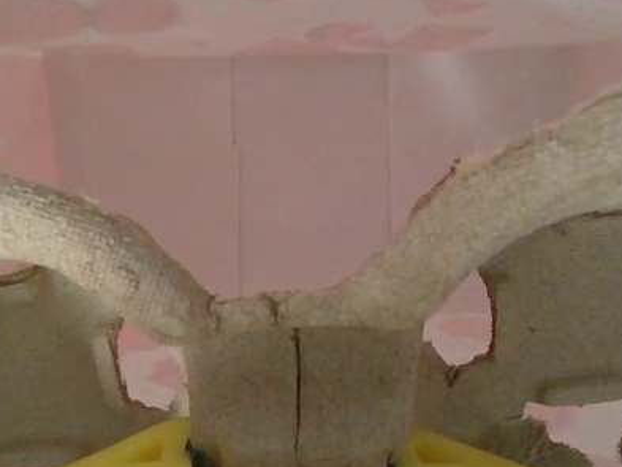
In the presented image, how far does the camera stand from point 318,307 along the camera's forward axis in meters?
0.07

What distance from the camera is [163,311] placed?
7.0 cm

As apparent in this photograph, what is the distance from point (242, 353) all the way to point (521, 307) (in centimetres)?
5.2

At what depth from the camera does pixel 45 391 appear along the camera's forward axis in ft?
0.34

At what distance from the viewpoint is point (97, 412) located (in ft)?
0.35

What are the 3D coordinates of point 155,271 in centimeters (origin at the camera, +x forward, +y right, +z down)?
(6.9, -1.7, 0.4)

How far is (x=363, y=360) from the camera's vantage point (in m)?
0.07

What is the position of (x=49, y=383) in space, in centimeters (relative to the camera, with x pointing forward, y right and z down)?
(10.2, -4.4, 2.5)

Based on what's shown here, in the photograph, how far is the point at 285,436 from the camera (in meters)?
0.07

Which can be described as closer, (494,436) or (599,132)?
(599,132)

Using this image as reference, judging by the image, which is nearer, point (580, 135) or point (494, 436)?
point (580, 135)

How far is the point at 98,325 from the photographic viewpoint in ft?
0.32

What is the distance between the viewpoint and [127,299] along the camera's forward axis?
0.07 metres

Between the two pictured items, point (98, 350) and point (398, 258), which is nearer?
point (398, 258)

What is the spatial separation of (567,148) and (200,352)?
0.05 metres

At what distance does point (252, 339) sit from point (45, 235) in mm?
26

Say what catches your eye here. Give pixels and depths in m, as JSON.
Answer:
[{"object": "brown moulded-pulp cup carrier", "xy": [298, 377], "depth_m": 0.071}]

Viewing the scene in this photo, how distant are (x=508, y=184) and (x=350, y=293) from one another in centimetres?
2.1
